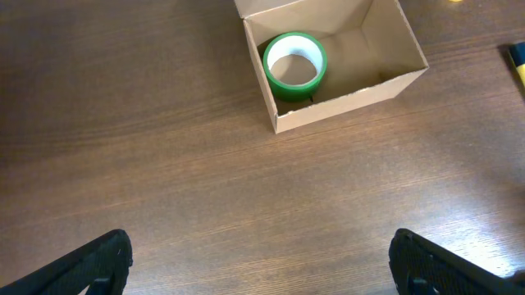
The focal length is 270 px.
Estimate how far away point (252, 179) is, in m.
0.402
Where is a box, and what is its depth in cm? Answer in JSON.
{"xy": [359, 28], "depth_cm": 43.8}
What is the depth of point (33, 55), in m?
0.468
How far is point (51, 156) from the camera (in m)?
0.430
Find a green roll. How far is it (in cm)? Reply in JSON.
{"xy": [296, 43], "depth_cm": 39.3}
